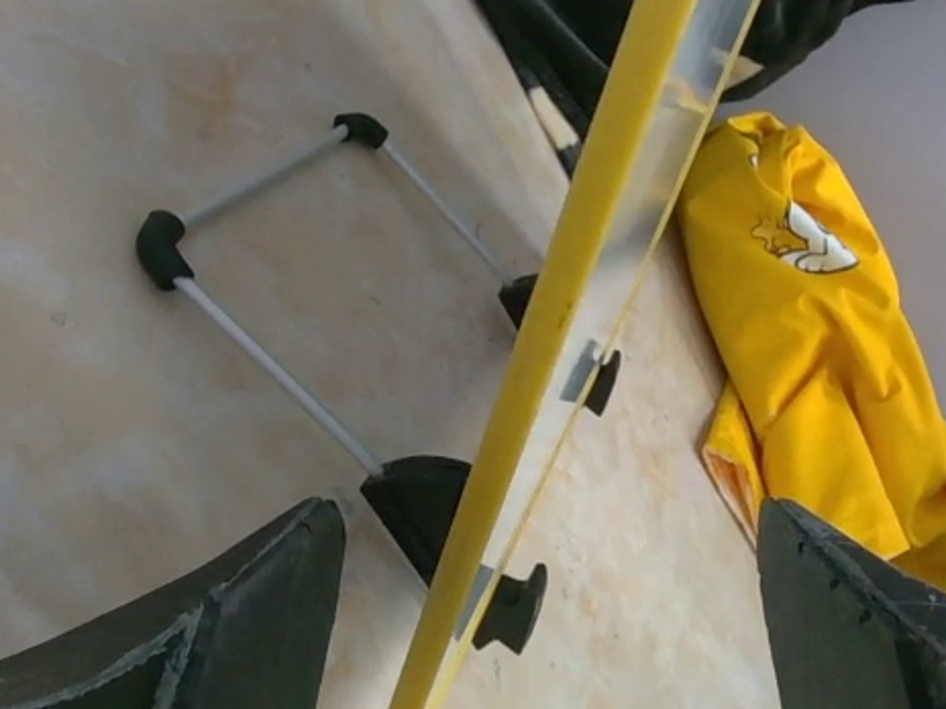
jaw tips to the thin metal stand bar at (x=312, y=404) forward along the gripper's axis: 0.100 metres
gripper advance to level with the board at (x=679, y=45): 0.014 metres
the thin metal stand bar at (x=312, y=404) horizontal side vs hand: Left
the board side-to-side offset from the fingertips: 0.015 metres right
